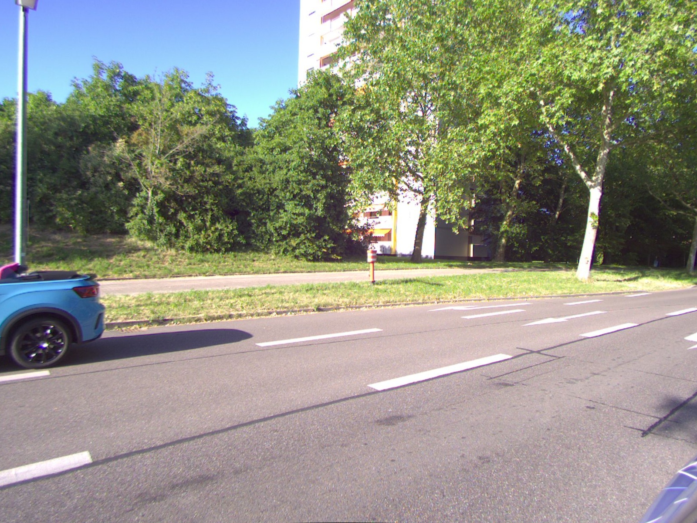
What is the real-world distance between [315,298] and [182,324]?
4059 mm

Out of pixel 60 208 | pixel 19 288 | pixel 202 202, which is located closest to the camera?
pixel 19 288

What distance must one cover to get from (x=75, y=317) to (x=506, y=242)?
3393 cm

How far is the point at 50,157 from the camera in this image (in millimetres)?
18996

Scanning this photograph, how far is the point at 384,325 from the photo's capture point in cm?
960

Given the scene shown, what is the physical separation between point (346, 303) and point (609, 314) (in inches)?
291

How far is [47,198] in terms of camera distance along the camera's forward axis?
1809 centimetres

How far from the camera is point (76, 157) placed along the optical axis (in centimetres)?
2033

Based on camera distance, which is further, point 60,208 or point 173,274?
point 60,208

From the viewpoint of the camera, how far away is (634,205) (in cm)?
4367

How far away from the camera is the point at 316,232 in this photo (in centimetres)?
2271

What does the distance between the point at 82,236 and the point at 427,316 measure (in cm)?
1500

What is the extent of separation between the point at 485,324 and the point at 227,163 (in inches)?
654

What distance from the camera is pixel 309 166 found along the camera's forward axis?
2275 centimetres

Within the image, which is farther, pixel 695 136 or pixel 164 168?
pixel 695 136

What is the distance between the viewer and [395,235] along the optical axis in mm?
47918

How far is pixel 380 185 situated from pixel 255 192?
20.7 ft

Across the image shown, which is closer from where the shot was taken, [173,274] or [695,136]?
[173,274]

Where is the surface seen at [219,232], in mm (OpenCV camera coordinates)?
(-6075, -1292, 20334)

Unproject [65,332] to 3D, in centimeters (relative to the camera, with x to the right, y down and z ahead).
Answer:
(-403, 97, 613)

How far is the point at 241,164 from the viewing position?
2226cm

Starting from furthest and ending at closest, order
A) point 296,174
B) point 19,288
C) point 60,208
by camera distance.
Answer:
point 296,174
point 60,208
point 19,288

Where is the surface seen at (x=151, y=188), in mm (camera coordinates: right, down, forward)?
(-8620, -3057, 18827)
